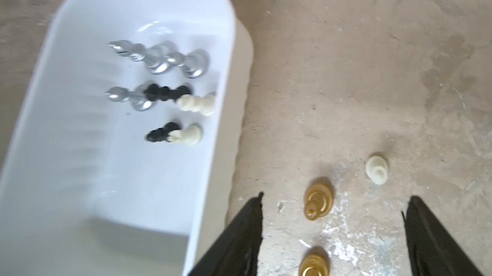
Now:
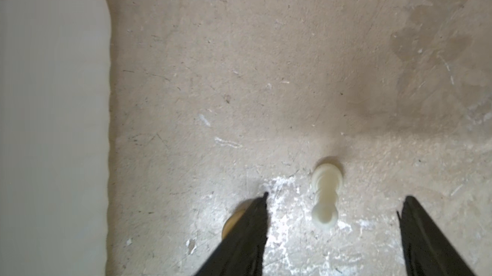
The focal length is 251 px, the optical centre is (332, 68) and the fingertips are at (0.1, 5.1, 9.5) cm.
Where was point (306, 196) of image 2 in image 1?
[361, 178]
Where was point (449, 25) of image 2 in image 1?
[460, 69]
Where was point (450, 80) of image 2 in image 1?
[462, 105]
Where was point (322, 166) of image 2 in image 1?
[373, 158]
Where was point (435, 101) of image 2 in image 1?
[452, 119]
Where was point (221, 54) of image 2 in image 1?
[312, 79]
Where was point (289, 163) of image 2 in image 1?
[351, 153]
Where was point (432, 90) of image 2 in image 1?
[450, 111]
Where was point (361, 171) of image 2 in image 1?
[400, 164]
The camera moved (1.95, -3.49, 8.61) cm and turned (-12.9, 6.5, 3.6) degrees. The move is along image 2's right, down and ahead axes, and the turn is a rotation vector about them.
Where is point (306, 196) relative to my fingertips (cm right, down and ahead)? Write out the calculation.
Same point in image 1: (361, 178)
Lens distortion: small
Without the rotation = (361, 178) rotated by (12.9, -6.5, -3.6) degrees = (336, 114)
Disparity in y = 114 - 196 = -82 px
Pixels from centre = 114 - 68 = 46 px
Depth = (focal length * move down - pixels from centre * move ahead) / disparity = (251 * (-3.49) - 46 * 8.61) / (-82) = (-875.99 - 396.06) / (-82) = -1272.05 / (-82) = 15.5 cm
Right of the camera ≈ -1.6 cm
Down from the camera ≈ 7.4 cm
Offset = (right, down, depth) - fingertips = (-1.6, 7.4, 15.5) - (0.1, 5.1, 9.5) = (-1.7, 2.3, 6.0) cm
Between the fingers? no
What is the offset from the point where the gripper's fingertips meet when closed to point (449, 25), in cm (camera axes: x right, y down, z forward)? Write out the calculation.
Same point in image 1: (460, 69)
Lens distortion: small
Without the rotation = (460, 69) rotated by (12.9, -6.5, -3.6) degrees = (427, 6)
Disparity in x = 427 - 449 = -22 px
Pixels from centre = 427 - 332 = 95 px
Depth = (focal length * move right - pixels from centre * move ahead) / disparity = (251 * 1.95 - 95 * 8.61) / (-22) = (489.45 - 817.95) / (-22) = -328.5 / (-22) = 14.9 cm
Right of the camera ≈ 7.0 cm
Down from the camera ≈ -2.4 cm
Offset = (right, down, depth) - fingertips = (7.0, -2.4, 14.9) - (0.1, 5.1, 9.5) = (6.9, -7.5, 5.4) cm
Between the fingers? no
